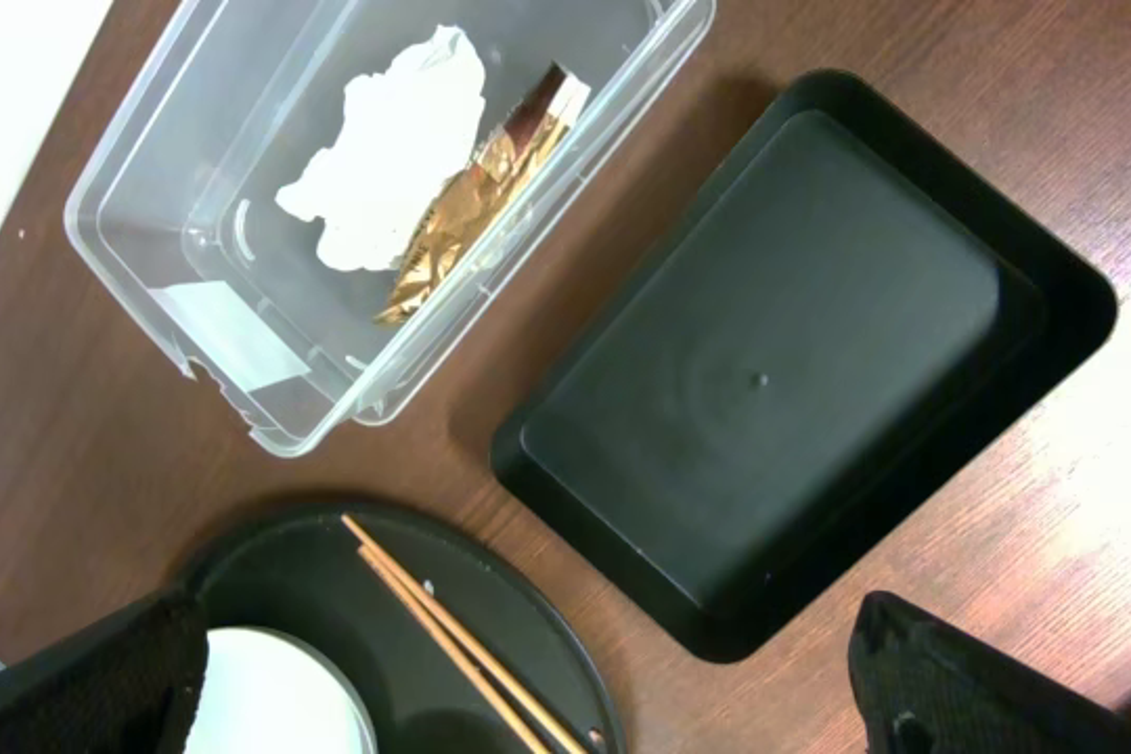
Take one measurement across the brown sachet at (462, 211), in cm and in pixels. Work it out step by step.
True size ≈ 15.5 cm
Opposite edges: (390, 295), (576, 80)
Size in pixels = √((576 − 390)² + (295 − 80)²) = 284 px
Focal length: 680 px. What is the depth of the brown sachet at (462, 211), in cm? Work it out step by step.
Depth = focal length × true size / size in pixels = 680 × 15.5 / 284 = 37.1 cm
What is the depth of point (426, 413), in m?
0.439
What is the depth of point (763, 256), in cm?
37.3
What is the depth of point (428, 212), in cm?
38.3
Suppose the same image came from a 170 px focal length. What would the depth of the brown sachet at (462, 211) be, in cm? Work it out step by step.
Depth = focal length × true size / size in pixels = 170 × 15.5 / 284 = 9.3 cm
